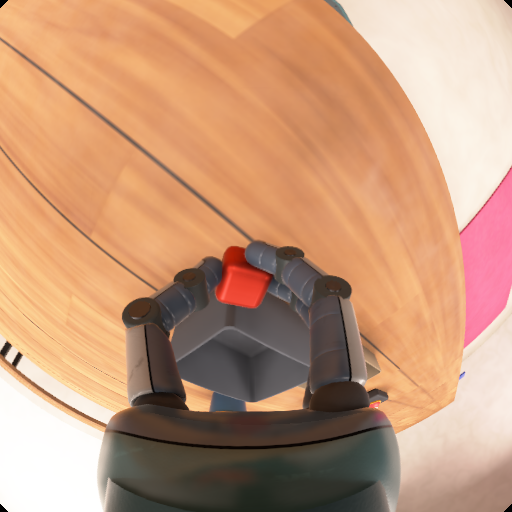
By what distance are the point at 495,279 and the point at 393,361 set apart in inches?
110.35

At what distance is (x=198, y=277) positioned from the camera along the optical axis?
0.316 ft

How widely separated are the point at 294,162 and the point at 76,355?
1.983 feet

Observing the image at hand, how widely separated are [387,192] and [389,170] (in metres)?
0.024

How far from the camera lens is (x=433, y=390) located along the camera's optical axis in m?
0.732

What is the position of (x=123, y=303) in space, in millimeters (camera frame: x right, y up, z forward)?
(-187, -67, 259)

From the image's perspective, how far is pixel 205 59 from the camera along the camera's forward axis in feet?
0.404

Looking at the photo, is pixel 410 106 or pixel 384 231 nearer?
pixel 410 106

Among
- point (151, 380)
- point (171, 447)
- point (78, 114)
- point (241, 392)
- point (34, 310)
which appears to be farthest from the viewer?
point (34, 310)

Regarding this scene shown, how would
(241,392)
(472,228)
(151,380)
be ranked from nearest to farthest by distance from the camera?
(151,380), (241,392), (472,228)

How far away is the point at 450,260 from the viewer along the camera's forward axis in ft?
0.806

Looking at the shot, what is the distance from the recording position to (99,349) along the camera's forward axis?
330mm

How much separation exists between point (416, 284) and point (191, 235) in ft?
1.063

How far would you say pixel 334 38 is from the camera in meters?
0.111

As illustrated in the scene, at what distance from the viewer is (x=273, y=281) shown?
11.4 cm

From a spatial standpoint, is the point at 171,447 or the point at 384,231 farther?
the point at 384,231

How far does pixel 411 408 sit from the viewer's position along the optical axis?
2.913 ft

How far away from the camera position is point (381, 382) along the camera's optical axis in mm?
465

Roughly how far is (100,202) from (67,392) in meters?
3.682

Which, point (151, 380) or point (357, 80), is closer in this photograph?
point (151, 380)

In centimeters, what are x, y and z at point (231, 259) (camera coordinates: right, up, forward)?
(-1.2, -0.2, 10.8)

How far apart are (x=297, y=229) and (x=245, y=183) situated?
6.9cm

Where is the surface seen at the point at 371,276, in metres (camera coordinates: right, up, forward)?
(0.149, -0.027, 0.250)
